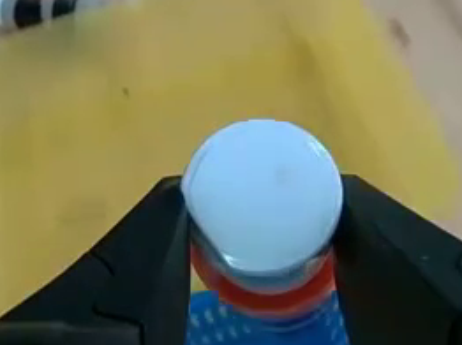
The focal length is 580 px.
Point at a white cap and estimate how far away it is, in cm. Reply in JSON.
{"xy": [263, 187], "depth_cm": 9.7}
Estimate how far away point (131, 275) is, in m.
0.069
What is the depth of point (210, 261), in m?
0.099
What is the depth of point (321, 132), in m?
0.356
